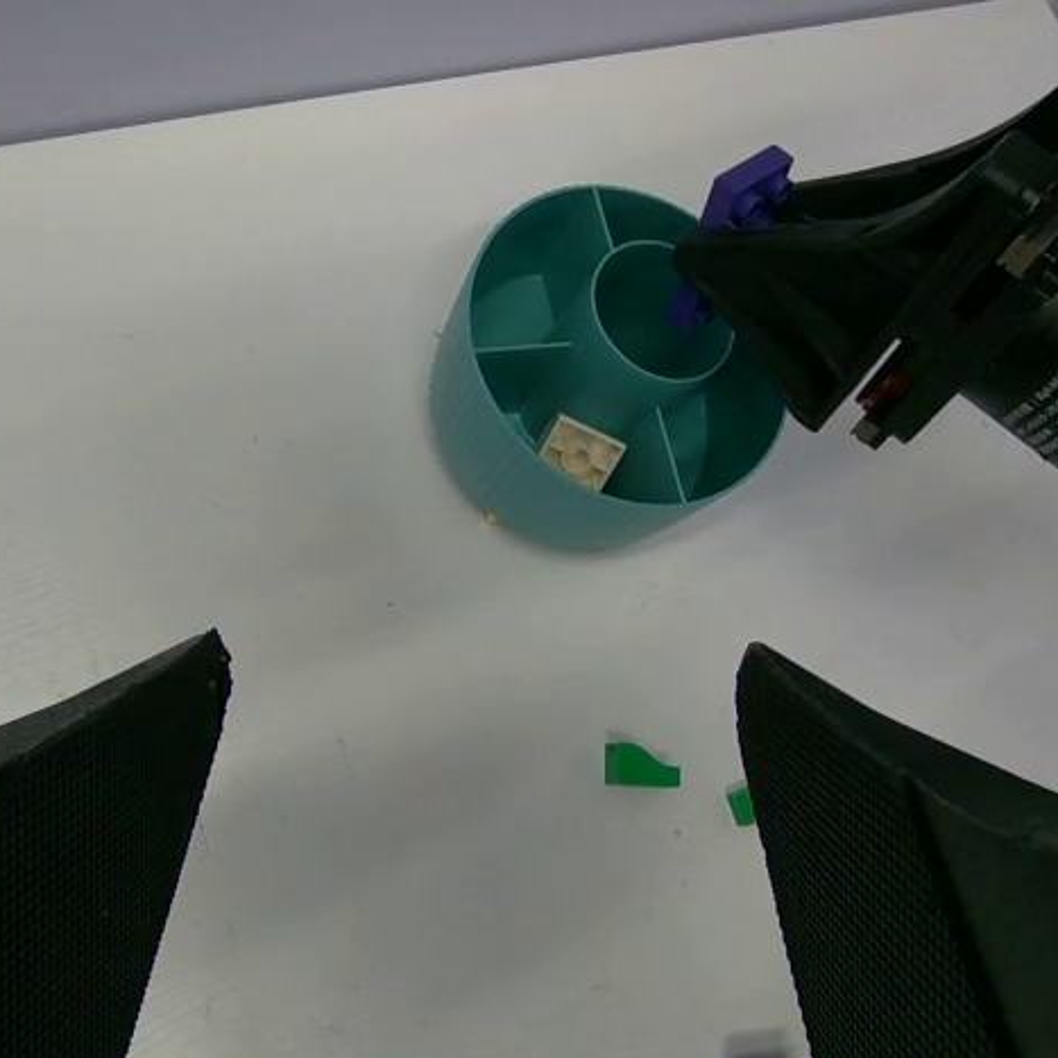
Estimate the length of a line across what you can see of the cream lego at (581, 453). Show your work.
Actual size ~ 3.4 cm
Opposite edges: (545, 435), (616, 471)
Apparent size = sqrt((616 - 545)**2 + (471 - 435)**2) = 80 px
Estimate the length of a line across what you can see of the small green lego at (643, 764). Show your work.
Actual size ~ 3.1 cm
Opposite edges: (606, 764), (671, 764)
Apparent size = 671 - 606 = 65 px
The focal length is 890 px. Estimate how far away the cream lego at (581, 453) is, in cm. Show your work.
Depth = focal length * actual size / apparent size = 890 * 3.4 / 80 = 37.8 cm
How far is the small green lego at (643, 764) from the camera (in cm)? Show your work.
Depth = focal length * actual size / apparent size = 890 * 3.1 / 65 = 42.4 cm
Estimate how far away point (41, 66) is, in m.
0.38
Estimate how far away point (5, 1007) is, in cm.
8.6
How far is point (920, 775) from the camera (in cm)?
8.8
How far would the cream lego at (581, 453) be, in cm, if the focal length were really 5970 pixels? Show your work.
Depth = focal length * actual size / apparent size = 5970 * 3.4 / 80 = 253.7 cm
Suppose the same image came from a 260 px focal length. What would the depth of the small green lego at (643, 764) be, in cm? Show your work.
Depth = focal length * actual size / apparent size = 260 * 3.1 / 65 = 12.4 cm
